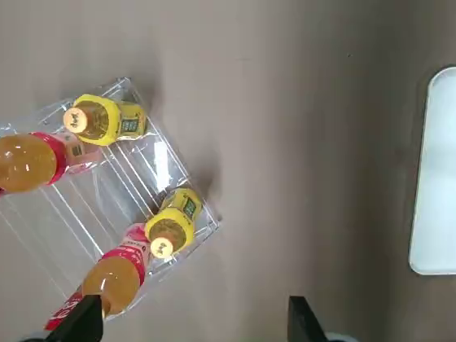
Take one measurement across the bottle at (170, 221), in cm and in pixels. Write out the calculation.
Physical size ≈ 5.8 cm
Endpoints: (159, 212), (192, 238)
Apparent size = √((192 - 159)² + (238 - 212)²) = 42 px
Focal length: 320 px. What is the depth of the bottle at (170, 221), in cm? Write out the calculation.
Depth = focal length × physical size / apparent size = 320 × 5.8 / 42 = 44.2 cm
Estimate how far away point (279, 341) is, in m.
0.664
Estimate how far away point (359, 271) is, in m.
0.618
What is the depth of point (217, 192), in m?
0.592
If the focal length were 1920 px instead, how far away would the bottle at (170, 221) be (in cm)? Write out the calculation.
Depth = focal length × physical size / apparent size = 1920 × 5.8 / 42 = 265.1 cm
